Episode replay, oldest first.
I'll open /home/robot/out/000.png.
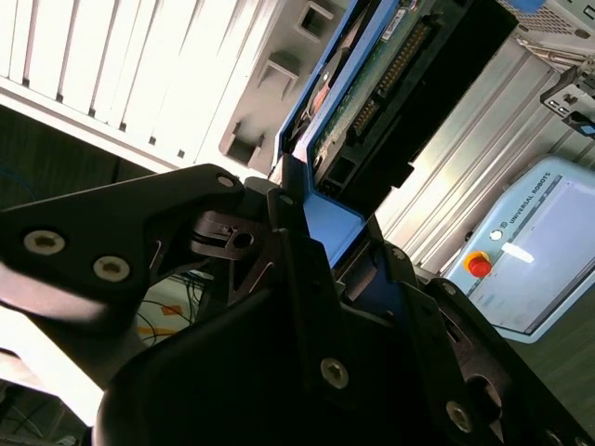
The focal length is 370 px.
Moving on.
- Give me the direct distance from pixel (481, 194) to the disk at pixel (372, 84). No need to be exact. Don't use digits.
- four hundred sixty-one millimetres
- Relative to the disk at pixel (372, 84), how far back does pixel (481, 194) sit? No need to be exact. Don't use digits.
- three hundred ninety-six millimetres
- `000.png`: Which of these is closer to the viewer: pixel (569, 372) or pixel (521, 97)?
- pixel (521, 97)
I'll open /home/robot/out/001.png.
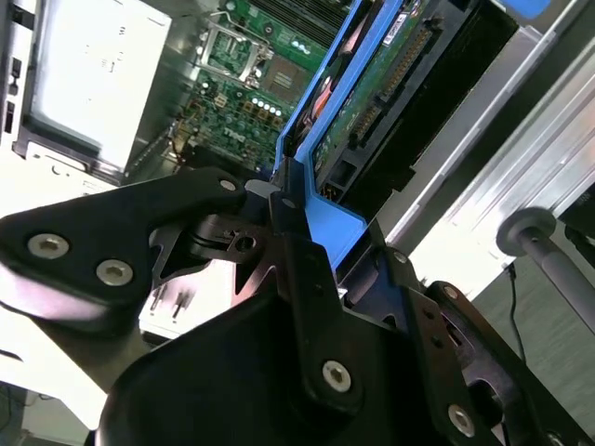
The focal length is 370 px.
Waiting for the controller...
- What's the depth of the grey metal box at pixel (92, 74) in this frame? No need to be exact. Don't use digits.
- two hundred seventy millimetres
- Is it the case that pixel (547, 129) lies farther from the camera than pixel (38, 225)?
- yes
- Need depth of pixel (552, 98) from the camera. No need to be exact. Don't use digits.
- four hundred thirty-four millimetres
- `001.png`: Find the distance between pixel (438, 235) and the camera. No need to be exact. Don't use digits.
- five hundred thirty-five millimetres
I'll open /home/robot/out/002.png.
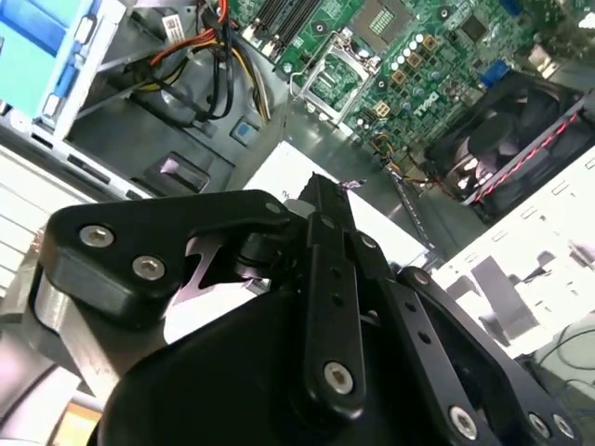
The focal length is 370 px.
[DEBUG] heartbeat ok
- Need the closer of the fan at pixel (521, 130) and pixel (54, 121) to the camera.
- pixel (54, 121)
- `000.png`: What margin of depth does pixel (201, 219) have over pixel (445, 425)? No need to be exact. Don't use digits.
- thirty-five millimetres
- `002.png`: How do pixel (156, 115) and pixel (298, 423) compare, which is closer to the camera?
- pixel (298, 423)
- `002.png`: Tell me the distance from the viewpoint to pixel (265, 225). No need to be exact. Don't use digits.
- one hundred six millimetres
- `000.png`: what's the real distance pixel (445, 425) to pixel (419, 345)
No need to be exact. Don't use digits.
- nineteen millimetres
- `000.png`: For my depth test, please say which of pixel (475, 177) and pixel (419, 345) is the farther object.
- pixel (475, 177)
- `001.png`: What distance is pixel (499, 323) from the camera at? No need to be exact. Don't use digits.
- one thousand eight hundred forty-one millimetres
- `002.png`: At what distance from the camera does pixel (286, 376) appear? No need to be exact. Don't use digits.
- sixty-eight millimetres
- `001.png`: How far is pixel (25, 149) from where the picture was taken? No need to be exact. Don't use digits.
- two hundred eighty-eight millimetres
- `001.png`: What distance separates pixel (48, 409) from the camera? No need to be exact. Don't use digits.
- one thousand nine hundred fifty-six millimetres
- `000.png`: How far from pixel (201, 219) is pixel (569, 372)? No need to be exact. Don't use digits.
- two thousand five hundred eighty-four millimetres
